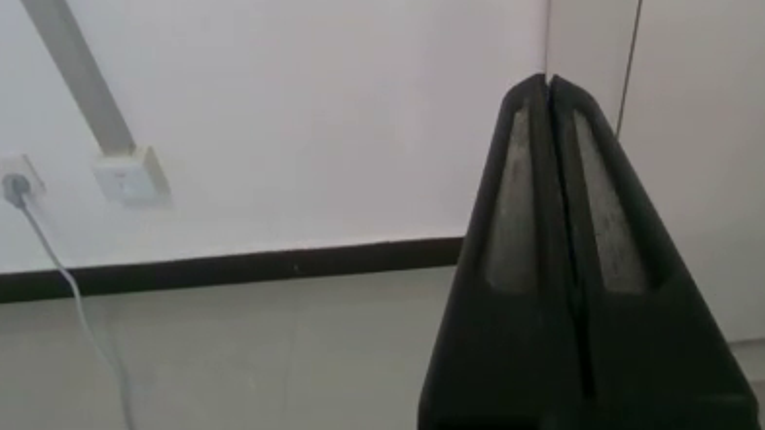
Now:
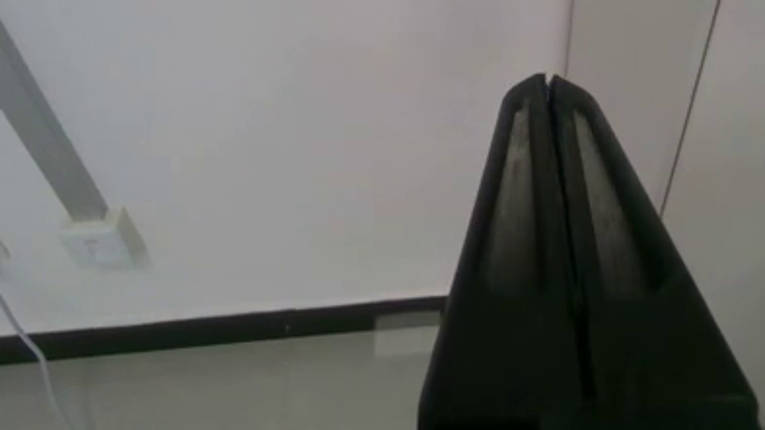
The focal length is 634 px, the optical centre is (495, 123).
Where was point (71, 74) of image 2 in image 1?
[109, 17]
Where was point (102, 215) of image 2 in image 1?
[130, 151]
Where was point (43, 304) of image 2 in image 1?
[77, 239]
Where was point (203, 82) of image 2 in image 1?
[226, 25]
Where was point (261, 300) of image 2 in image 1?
[274, 239]
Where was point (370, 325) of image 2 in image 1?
[373, 267]
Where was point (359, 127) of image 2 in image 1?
[364, 69]
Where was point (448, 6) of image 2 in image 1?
out of view
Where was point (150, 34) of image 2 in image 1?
out of view
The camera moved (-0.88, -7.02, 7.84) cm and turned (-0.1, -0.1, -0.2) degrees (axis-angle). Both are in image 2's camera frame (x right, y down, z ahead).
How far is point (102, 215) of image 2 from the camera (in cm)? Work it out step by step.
Same point in image 1: (130, 151)
Lens distortion: small
Without the rotation = (130, 151) rotated by (0.1, 0.1, 0.2) degrees = (131, 149)
Disparity in y = 149 - 215 = -66 px
Pixels from centre = 149 - 123 = 26 px
Depth = (focal length * move down - pixels from centre * move ahead) / disparity = (634 * (-7.02) - 26 * 7.84) / (-66) = (-4450.68 - 203.84) / (-66) = -4654.52 / (-66) = 70.5 cm
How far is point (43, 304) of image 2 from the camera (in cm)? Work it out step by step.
Same point in image 1: (77, 239)
Lens distortion: small
Without the rotation = (77, 239) rotated by (0.1, 0.1, 0.2) degrees = (78, 236)
Disparity in y = 236 - 304 = -68 px
Pixels from centre = 236 - 123 = 113 px
Depth = (focal length * move down - pixels from centre * move ahead) / disparity = (634 * (-7.02) - 113 * 7.84) / (-68) = (-4450.68 - 885.92) / (-68) = -5336.6 / (-68) = 78.5 cm
